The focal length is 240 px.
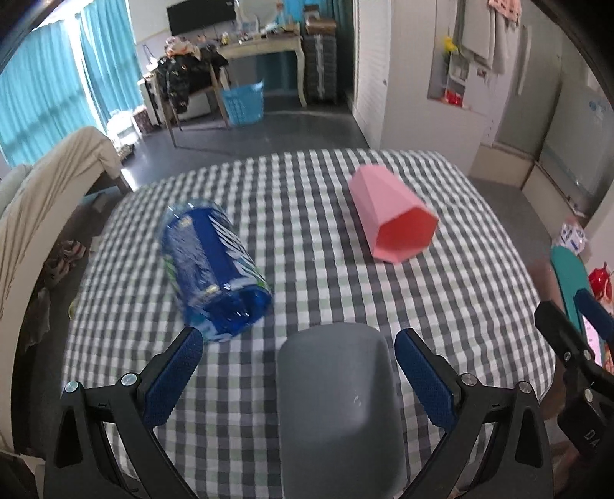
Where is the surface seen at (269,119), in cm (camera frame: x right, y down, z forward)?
(-23.9, -120.5, 170.5)

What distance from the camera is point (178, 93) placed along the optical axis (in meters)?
1.11

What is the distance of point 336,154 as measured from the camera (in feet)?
1.09

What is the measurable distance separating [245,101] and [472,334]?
1982 mm

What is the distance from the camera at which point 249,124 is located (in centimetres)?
167.4

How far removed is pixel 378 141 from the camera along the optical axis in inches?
42.29

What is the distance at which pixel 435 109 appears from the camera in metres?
0.82

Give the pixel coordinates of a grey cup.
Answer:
(338, 407)

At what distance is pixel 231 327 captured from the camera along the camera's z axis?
7.47 inches

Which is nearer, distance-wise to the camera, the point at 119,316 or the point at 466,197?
the point at 119,316

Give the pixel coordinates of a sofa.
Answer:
(58, 184)

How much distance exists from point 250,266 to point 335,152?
258mm

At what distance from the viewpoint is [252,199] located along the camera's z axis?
0.28 m

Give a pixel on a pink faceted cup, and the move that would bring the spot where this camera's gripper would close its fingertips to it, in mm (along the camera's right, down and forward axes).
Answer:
(392, 215), offset (75, -73, 46)

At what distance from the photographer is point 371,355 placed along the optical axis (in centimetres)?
11.1

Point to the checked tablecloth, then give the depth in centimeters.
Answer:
[441, 326], 17.8 centimeters

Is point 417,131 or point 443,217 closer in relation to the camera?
point 443,217

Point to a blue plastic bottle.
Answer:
[215,269]

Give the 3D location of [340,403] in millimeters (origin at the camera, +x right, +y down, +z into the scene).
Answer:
(19, 64, 93)

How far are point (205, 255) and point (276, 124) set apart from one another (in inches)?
71.82

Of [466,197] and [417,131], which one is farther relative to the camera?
[417,131]

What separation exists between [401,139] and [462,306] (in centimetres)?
112.0
